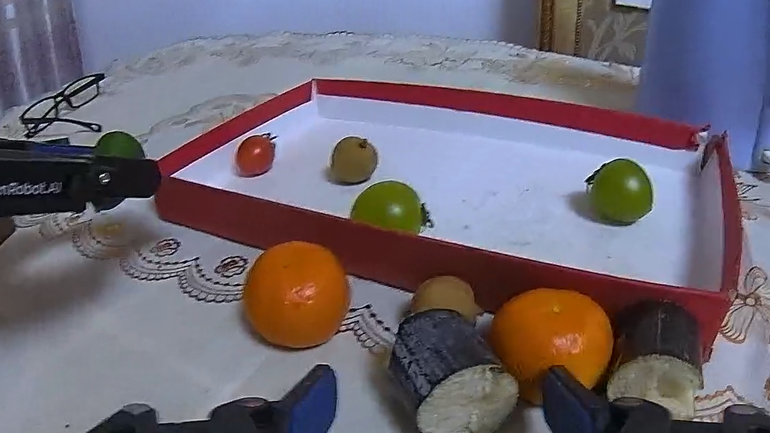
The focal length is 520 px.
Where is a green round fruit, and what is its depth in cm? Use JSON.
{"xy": [618, 190], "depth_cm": 26.6}
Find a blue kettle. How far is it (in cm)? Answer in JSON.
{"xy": [734, 60], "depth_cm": 31.7}
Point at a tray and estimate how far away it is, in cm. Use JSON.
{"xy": [498, 168], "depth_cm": 33.6}
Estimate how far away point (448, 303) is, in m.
0.20
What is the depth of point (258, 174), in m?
0.33
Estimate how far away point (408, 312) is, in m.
0.21
